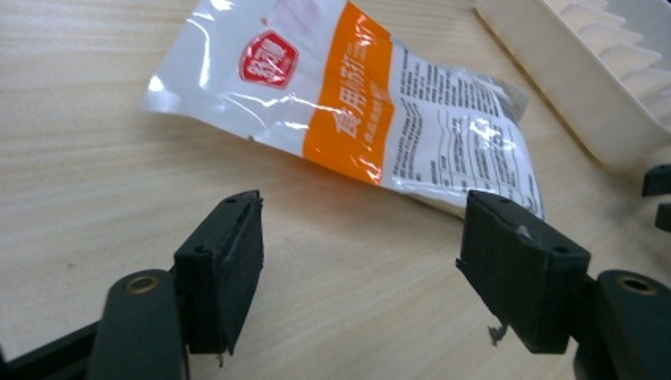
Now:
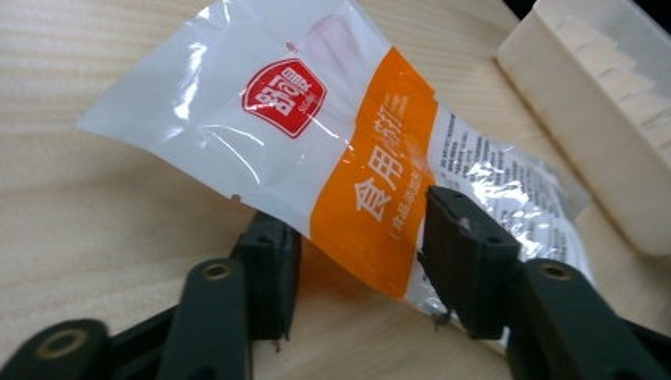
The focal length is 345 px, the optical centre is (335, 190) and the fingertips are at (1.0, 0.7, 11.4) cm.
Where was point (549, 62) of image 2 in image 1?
[519, 6]
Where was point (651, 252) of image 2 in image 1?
[610, 163]
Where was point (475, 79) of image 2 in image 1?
[453, 27]
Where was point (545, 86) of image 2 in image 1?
[516, 28]
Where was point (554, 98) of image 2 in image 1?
[524, 38]
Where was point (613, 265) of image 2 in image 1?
[571, 171]
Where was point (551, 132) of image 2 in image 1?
[524, 69]
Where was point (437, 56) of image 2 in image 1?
[417, 8]
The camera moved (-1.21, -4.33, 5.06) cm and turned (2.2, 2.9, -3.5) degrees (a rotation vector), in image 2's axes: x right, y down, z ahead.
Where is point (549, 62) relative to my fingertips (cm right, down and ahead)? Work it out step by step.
Match in image 1: (519, 6)
Lens distortion: small
With the camera's turn undone = (519, 6) rotated by (-2.2, -2.9, 3.5) degrees = (504, 38)
Shift in x = 504 - 549 = -45 px
Pixels from centre = 504 - 335 = 169 px
Depth = (focal length * move right - pixels from centre * move ahead) / shift = (345 * (-1.21) - 169 * 5.06) / (-45) = (-417.45 - 855.14) / (-45) = -1272.59 / (-45) = 28.3 cm
Right of the camera: about 17.8 cm
Down from the camera: about -10.6 cm
From the fingertips = (right, down, depth) - fingertips = (17.8, -10.6, 28.3) - (1.0, 0.7, 11.4) = (16.8, -11.3, 16.9) cm
Between the fingers? no
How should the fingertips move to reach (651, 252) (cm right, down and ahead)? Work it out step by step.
Match in image 1: (610, 163)
Lens distortion: small
With the camera's turn undone = (610, 163) rotated by (-2.2, -2.9, 3.5) degrees = (583, 193)
Shift in x = 583 - 651 = -68 px
Pixels from centre = 583 - 335 = 248 px
Depth = (focal length * move right - pixels from centre * move ahead) / shift = (345 * (-1.21) - 248 * 5.06) / (-68) = (-417.45 - 1254.88) / (-68) = -1672.33 / (-68) = 24.6 cm
Right of the camera: about 22.8 cm
Down from the camera: about 4.5 cm
From the fingertips = (right, down, depth) - fingertips = (22.8, 4.5, 24.6) - (1.0, 0.7, 11.4) = (21.8, 3.8, 13.2) cm
Between the fingers? no
